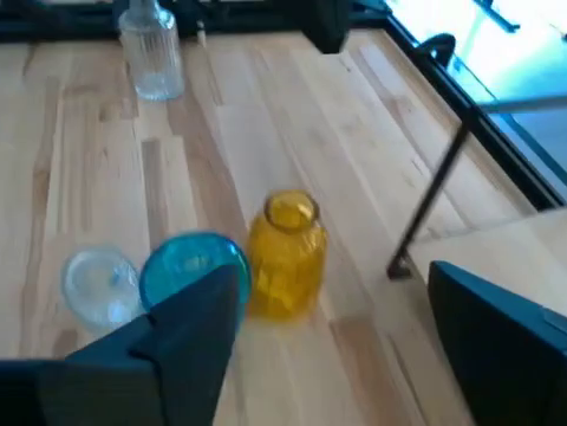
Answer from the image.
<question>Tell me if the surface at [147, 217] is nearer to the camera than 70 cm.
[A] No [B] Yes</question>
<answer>B</answer>
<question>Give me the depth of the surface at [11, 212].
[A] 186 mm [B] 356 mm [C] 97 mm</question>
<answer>B</answer>
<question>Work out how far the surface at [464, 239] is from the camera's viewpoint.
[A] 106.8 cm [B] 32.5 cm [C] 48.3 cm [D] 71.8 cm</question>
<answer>B</answer>
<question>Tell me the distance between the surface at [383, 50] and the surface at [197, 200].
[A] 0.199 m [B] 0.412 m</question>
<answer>B</answer>
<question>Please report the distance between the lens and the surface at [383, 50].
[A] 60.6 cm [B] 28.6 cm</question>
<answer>A</answer>
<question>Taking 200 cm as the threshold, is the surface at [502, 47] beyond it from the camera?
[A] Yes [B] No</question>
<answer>A</answer>
